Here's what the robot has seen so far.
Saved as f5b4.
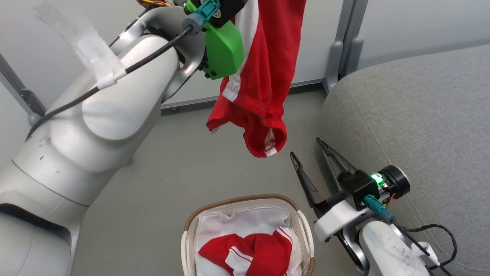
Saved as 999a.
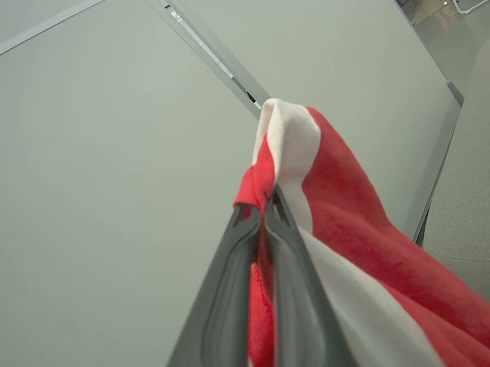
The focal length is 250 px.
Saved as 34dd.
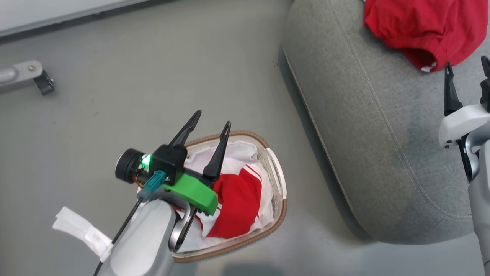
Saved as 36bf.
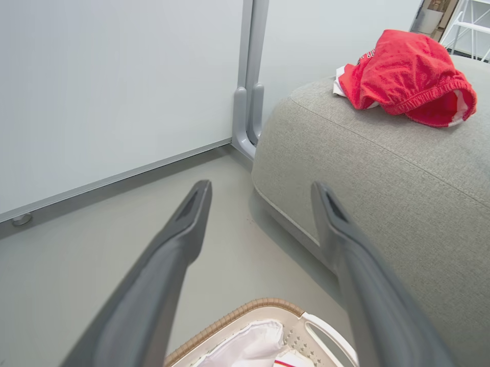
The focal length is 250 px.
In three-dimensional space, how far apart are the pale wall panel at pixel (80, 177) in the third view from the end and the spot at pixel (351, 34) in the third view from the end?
100.4 centimetres
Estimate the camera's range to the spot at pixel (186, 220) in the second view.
57.1 centimetres
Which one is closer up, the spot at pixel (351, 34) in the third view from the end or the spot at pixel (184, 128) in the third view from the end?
the spot at pixel (184, 128) in the third view from the end
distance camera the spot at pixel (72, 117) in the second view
50.0 centimetres
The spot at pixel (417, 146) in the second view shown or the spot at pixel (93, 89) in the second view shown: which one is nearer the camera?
the spot at pixel (93, 89) in the second view shown
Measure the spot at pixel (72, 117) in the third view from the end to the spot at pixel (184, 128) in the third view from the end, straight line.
22.6 centimetres
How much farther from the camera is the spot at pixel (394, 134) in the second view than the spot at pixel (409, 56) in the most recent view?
60.4 centimetres
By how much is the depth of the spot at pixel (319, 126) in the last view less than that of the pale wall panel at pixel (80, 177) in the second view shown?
9.3 centimetres
